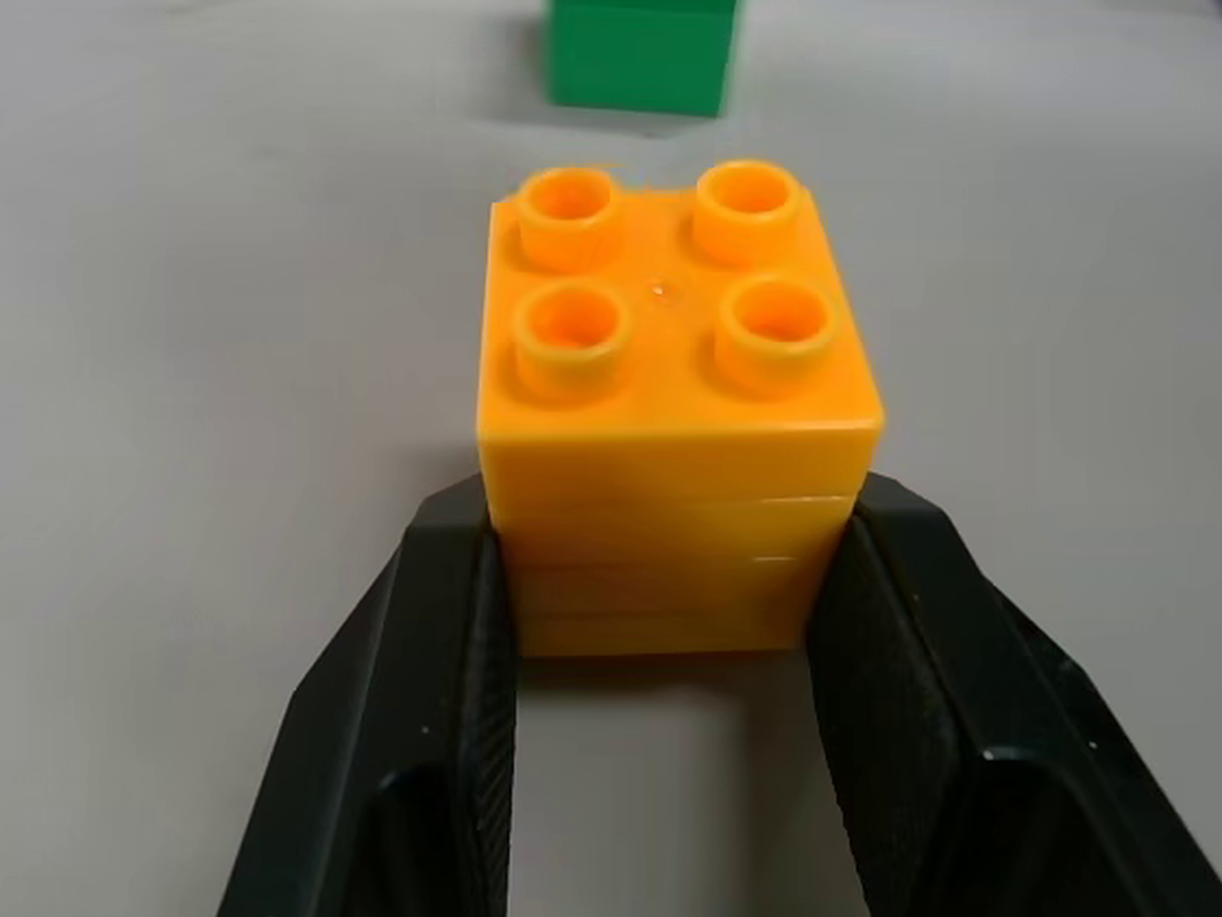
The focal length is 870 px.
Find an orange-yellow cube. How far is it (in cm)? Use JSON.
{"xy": [674, 406], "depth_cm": 7.3}
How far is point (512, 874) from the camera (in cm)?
8.5
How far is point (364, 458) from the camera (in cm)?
11.7
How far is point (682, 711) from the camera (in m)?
0.091
